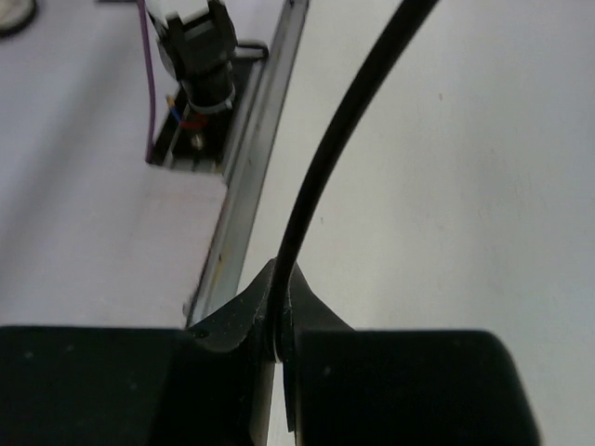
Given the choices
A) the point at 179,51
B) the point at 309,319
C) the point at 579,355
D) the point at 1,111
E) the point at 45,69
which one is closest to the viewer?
the point at 309,319

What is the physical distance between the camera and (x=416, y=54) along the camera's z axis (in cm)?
52.1

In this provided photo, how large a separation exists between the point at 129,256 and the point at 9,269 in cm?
14.5

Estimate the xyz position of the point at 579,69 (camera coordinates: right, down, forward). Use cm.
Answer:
(36.9, -20.9, 47.2)

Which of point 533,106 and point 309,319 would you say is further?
point 533,106

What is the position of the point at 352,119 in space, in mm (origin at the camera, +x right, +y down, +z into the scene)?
(11, -23, 75)

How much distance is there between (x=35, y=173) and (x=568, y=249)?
0.644 meters

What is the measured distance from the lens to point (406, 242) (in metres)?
0.381

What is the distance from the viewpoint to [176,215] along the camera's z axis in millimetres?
427

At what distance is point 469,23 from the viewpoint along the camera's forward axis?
54.1 cm

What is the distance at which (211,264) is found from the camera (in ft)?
1.292

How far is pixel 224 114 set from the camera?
0.489 metres

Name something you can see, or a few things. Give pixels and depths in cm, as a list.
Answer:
- metal rail [252, 158]: 46.3 cm

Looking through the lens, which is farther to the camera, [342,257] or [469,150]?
[469,150]

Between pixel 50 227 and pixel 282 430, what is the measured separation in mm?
470

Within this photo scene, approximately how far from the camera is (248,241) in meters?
0.404

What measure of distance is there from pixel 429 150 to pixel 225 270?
0.277m

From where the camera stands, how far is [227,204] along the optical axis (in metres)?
0.430
